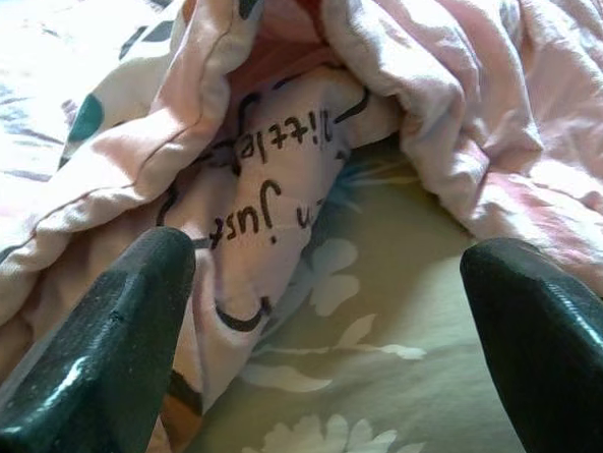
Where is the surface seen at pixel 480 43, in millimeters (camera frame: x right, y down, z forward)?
(92, -94, 209)

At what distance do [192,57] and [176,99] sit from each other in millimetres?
19

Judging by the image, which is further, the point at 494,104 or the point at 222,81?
the point at 494,104

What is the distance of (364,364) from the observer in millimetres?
191

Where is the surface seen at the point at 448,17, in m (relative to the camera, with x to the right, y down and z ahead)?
(0.074, -0.105, 0.205)

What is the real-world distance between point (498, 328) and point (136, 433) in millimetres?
71

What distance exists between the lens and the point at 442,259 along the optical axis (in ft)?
0.68

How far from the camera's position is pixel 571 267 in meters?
0.19

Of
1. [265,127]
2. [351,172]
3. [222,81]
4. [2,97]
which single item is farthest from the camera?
[2,97]

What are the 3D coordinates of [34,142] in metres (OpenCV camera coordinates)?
(-0.167, -0.053, 0.253)

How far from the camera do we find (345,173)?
237 mm

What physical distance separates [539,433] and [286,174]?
0.423 ft

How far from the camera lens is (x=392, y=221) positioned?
0.22 metres

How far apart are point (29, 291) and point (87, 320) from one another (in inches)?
5.12

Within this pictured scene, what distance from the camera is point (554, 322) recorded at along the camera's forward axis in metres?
0.07

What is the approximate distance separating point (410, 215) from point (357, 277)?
0.147ft

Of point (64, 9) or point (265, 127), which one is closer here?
point (265, 127)

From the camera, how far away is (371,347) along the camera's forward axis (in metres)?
0.19

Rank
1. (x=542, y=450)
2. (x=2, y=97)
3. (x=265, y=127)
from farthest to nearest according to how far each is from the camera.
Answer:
(x=2, y=97)
(x=265, y=127)
(x=542, y=450)

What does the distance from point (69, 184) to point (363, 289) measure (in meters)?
0.14

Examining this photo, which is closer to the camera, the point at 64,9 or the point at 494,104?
the point at 494,104

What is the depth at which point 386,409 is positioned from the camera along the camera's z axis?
18.7 centimetres

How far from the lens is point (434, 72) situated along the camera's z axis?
178mm
